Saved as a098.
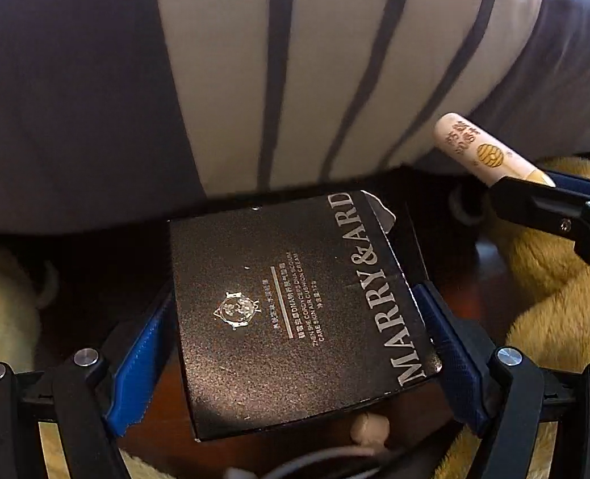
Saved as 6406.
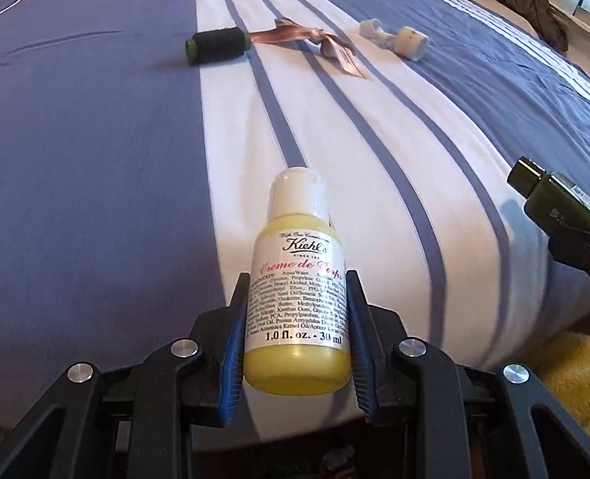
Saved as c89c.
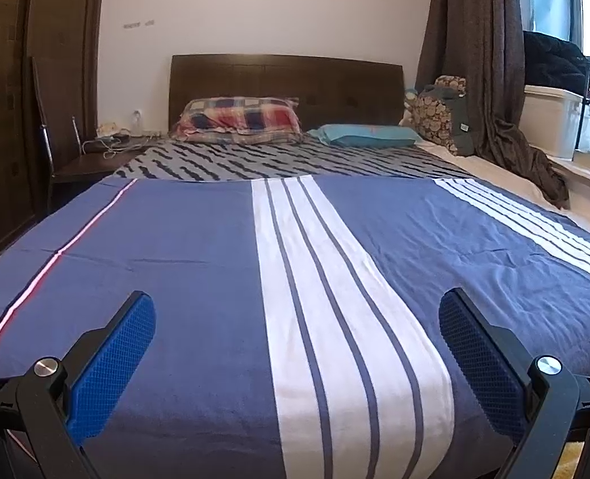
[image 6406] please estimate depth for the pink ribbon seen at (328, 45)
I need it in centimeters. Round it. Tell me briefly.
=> Depth: 27 centimeters.
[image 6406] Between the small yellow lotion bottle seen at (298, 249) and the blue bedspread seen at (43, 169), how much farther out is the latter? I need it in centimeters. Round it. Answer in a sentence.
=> It's 6 centimeters farther away.
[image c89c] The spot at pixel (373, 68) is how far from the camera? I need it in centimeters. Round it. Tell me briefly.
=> Roughly 199 centimeters.
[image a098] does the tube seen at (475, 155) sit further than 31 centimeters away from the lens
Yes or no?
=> No
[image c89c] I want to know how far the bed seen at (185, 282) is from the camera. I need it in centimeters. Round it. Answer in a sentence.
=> It's 54 centimeters away.
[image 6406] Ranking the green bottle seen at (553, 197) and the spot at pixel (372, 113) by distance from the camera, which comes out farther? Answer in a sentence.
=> The spot at pixel (372, 113) is further.
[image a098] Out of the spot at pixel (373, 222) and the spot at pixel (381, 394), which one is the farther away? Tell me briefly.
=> Farther: the spot at pixel (373, 222)
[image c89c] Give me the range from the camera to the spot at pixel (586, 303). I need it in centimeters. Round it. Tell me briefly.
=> 45 centimeters, roughly.
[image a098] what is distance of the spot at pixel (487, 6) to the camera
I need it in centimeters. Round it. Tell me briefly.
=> Somewhere near 13 centimeters.
